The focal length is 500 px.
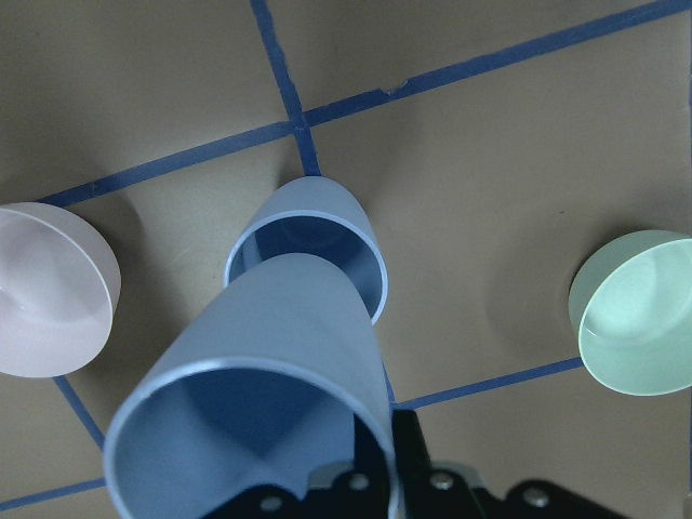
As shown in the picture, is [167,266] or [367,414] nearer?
[367,414]

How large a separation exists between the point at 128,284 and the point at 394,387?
0.21m

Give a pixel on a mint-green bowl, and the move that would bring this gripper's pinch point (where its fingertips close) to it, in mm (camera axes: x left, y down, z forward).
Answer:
(638,324), offset (-205, -8, 217)

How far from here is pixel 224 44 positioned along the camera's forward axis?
0.29 metres

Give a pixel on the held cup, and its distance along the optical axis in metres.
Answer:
(260,399), 0.211 metres

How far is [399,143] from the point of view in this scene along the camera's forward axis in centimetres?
31.6

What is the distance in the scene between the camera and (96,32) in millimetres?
285

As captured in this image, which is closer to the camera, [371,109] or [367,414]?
[367,414]

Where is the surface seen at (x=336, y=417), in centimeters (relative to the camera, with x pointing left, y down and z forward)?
(0.6, 6.5, 19.9)

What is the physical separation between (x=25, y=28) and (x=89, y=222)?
11.8 cm

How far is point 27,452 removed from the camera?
0.41 metres

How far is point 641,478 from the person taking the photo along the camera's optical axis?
446mm

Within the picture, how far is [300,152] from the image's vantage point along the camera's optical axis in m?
0.32

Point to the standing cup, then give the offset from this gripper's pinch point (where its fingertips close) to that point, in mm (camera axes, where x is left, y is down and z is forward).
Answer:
(314,243), offset (36, -68, 170)

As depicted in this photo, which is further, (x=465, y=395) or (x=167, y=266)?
(x=465, y=395)

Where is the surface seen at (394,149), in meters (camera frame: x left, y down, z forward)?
(-0.026, -0.068, 0.317)

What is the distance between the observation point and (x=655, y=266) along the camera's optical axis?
1.166 feet

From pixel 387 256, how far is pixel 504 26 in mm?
159

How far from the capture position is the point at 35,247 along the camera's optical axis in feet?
1.10

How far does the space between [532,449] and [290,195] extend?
31.6cm
